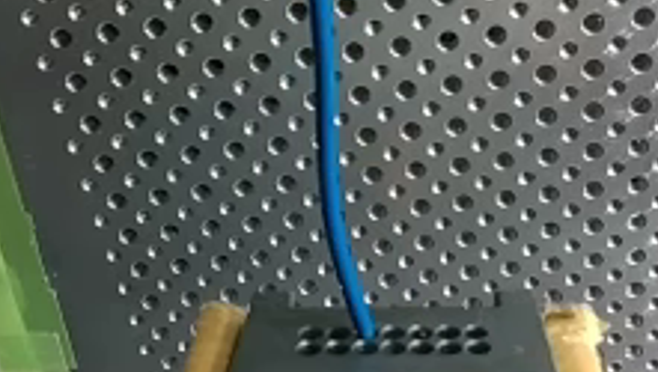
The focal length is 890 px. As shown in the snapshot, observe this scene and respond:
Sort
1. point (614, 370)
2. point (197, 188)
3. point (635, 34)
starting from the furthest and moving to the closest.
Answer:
point (614, 370) → point (197, 188) → point (635, 34)

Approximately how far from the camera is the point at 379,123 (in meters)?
0.40

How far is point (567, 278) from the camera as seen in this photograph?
0.43 m

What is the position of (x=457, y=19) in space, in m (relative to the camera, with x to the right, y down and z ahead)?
(0.053, -0.069, 0.369)

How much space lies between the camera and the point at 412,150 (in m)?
0.40

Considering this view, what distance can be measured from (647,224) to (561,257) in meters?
0.04

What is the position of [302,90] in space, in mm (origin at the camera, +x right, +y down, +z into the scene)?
(-11, -41, 389)

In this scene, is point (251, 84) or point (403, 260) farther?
point (403, 260)

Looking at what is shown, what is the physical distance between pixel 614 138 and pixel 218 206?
18.3 centimetres

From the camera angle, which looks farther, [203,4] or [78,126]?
[78,126]

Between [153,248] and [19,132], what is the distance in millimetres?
81

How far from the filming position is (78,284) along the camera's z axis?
17.72 inches

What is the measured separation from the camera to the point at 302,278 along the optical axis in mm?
440

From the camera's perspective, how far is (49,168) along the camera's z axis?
1.368ft

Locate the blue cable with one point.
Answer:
(326, 96)

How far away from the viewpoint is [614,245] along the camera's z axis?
1.385 feet

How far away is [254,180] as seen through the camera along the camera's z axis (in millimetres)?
413

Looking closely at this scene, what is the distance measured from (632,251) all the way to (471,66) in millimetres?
125
